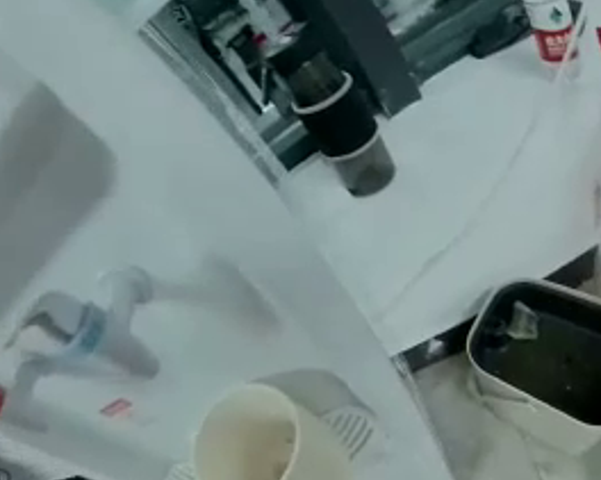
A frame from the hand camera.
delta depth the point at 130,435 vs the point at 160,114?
14.3 cm
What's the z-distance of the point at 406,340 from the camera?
62.3 cm
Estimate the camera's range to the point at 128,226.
14.2 cm
